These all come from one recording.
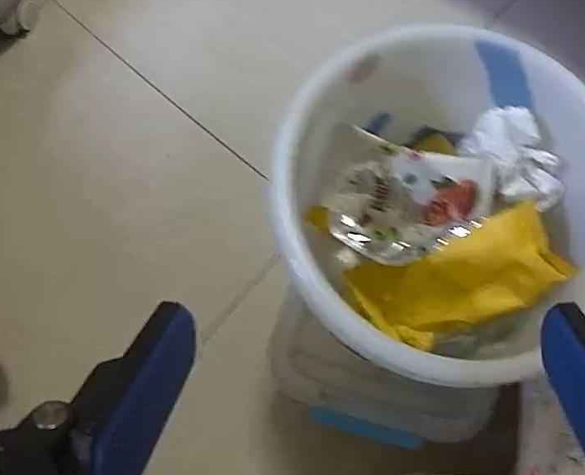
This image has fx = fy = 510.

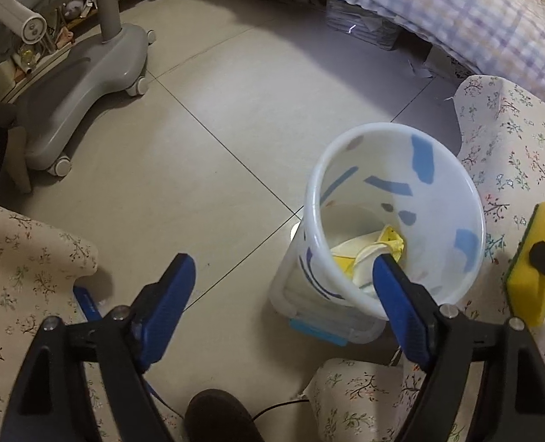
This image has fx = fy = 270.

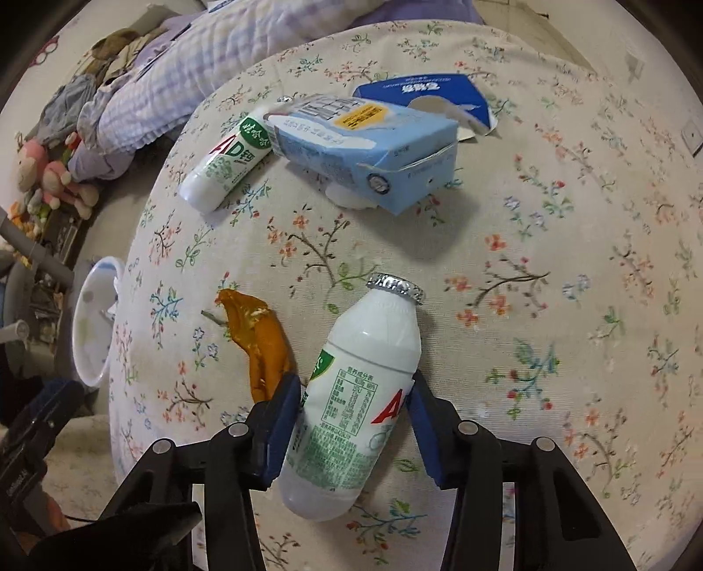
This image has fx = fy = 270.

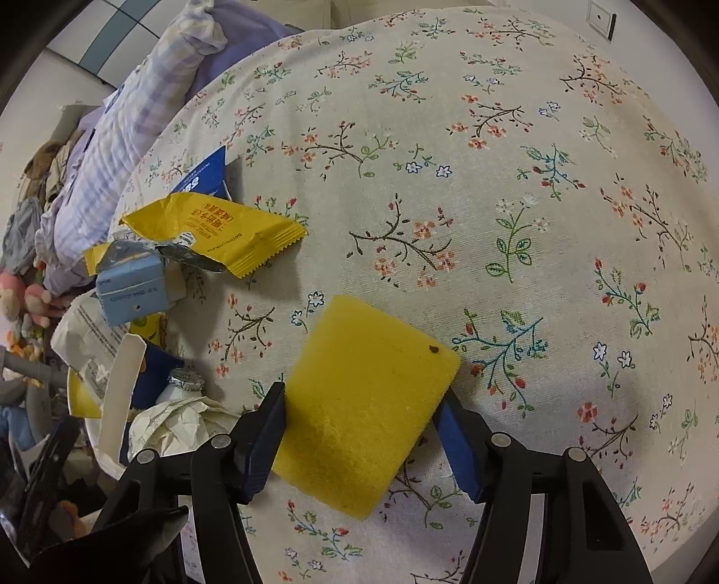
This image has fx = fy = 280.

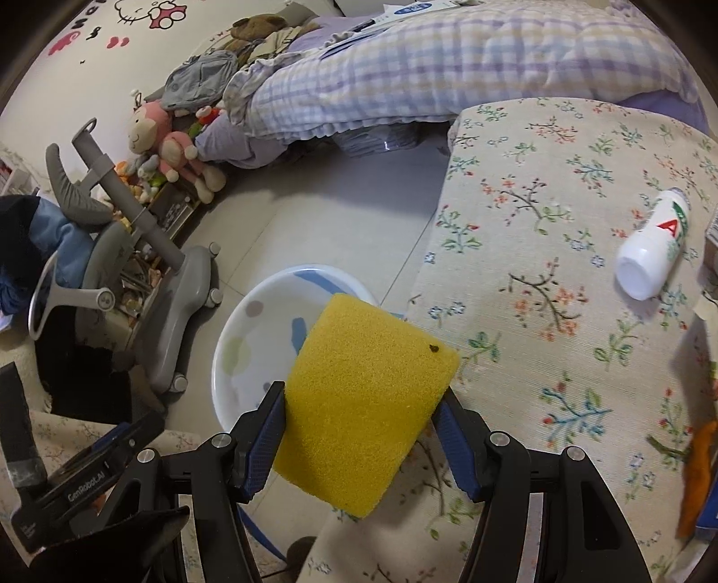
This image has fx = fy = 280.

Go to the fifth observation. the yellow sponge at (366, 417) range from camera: 9.9 centimetres
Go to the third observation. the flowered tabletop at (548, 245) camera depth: 12.3 centimetres
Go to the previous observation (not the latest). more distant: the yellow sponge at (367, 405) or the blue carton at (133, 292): The blue carton
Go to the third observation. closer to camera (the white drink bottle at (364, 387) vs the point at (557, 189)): The white drink bottle at (364, 387)
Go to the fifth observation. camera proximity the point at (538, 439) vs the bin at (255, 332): The point at (538, 439)
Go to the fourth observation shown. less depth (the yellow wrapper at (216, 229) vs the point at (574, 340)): The point at (574, 340)
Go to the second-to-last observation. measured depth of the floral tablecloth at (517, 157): 12.1 centimetres
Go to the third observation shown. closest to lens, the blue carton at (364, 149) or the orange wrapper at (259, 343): The blue carton
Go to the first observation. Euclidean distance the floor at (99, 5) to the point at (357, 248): 62.9 centimetres
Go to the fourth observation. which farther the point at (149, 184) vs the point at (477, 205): The point at (149, 184)
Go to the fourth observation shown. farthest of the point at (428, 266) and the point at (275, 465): The point at (428, 266)
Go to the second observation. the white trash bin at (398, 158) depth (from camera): 26.9 centimetres
